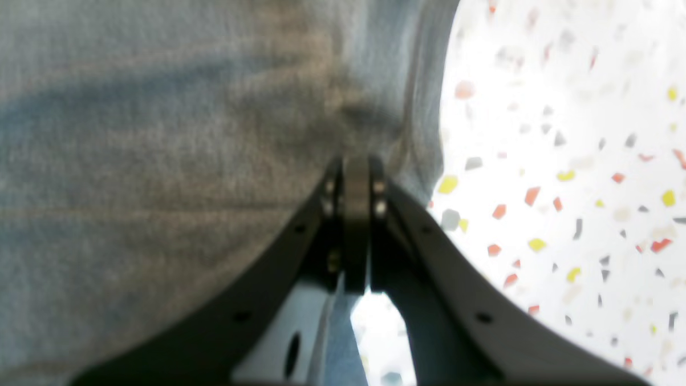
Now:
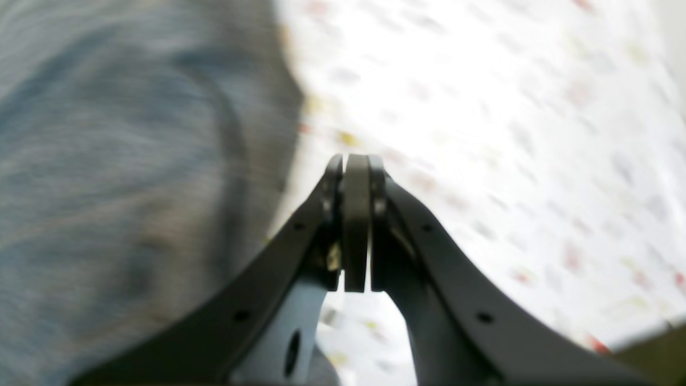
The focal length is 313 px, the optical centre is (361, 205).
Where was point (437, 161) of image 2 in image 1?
[529, 269]
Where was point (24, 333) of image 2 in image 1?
[82, 311]
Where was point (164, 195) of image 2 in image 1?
[274, 221]
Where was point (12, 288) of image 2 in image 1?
[85, 263]
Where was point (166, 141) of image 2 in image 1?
[293, 171]
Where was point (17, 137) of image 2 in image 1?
[144, 117]
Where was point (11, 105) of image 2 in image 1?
[149, 82]
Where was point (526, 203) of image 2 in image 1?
[589, 328]
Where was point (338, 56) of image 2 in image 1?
[477, 147]
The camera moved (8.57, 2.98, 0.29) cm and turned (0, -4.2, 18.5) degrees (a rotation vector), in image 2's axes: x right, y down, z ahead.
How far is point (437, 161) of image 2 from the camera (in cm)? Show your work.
Match in image 1: (529, 269)
Lens distortion: small
With the camera's turn undone = (529, 269) rotated by (0, 4.2, -18.5) degrees = (572, 209)
Disparity in x = 572 - 437 = 135 px
Pixels from centre = 572 - 361 = 211 px
Depth = (focal length * move right - pixels from centre * move ahead) / disparity = (313 * 8.57 - 211 * 0.29) / 135 = (2682.41 - 61.19) / 135 = 2621.22 / 135 = 19.4 cm
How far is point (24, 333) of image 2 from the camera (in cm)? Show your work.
Match in image 1: (82, 311)
Lens distortion: too large to triangulate
Estimated depth ≈ 18.9 cm
